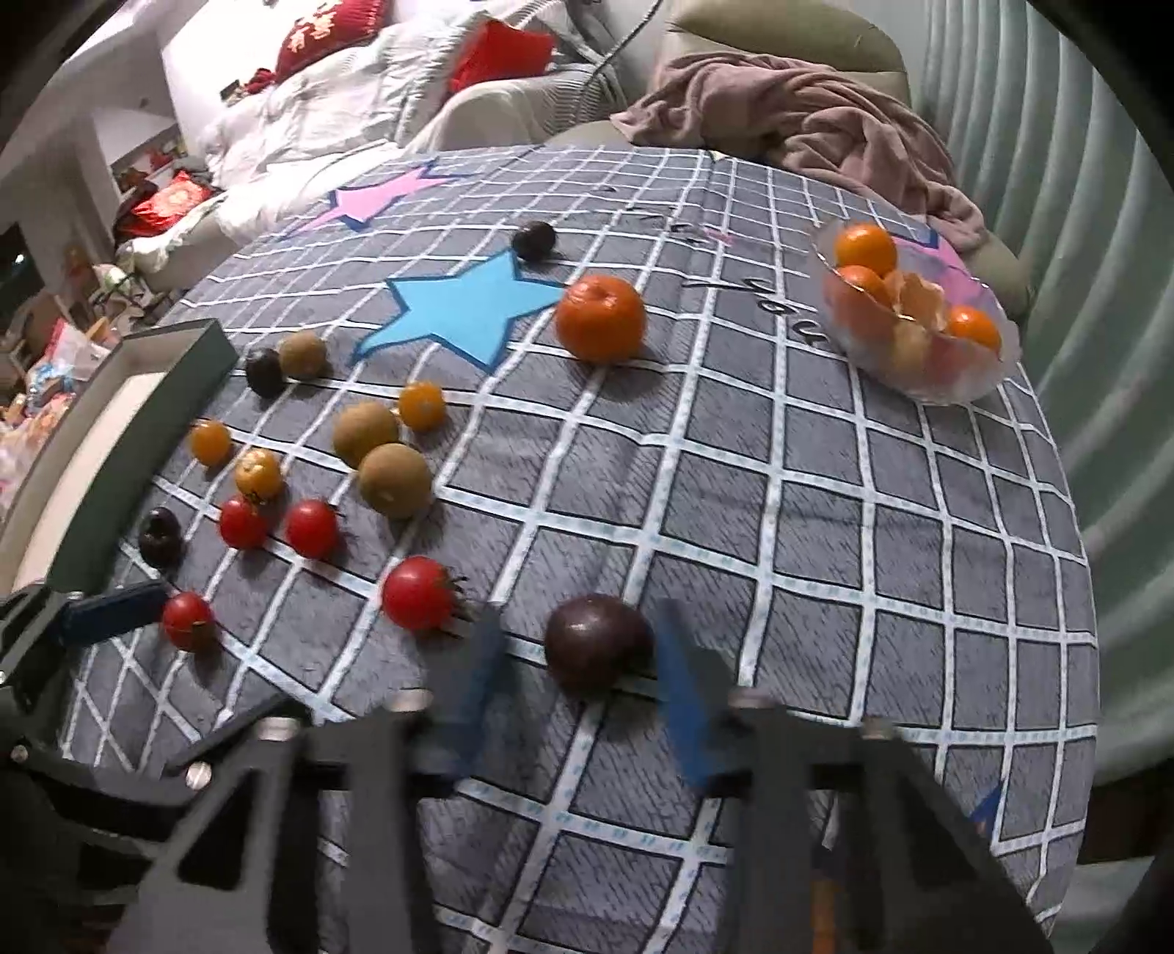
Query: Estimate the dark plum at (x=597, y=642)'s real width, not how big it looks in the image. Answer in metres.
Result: Just about 0.028 m.
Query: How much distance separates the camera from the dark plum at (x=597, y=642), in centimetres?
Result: The depth is 10.7 cm.
